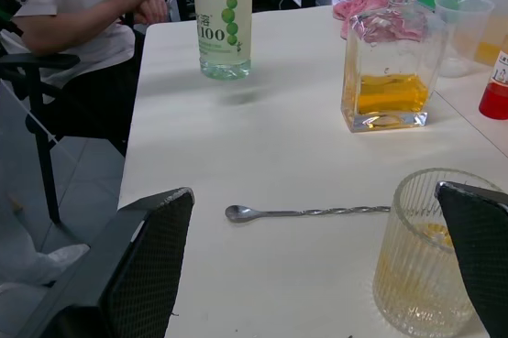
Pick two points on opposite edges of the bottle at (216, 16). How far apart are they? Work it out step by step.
Real size ≈ 6.4 cm
Opposite edges: (196, 16), (251, 16)
Apparent size = 251 − 196 = 55 px
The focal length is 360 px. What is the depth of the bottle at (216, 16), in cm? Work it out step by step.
Distance from the camera = focal length × real size ÷ apparent size = 360 × 6.4 ÷ 55 = 41.9 cm
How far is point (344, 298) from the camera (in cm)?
26.1
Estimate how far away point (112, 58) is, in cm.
99.8
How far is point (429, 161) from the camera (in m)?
0.373
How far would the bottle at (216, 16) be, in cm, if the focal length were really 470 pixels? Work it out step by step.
Distance from the camera = focal length × real size ÷ apparent size = 470 × 6.4 ÷ 55 = 54.7 cm
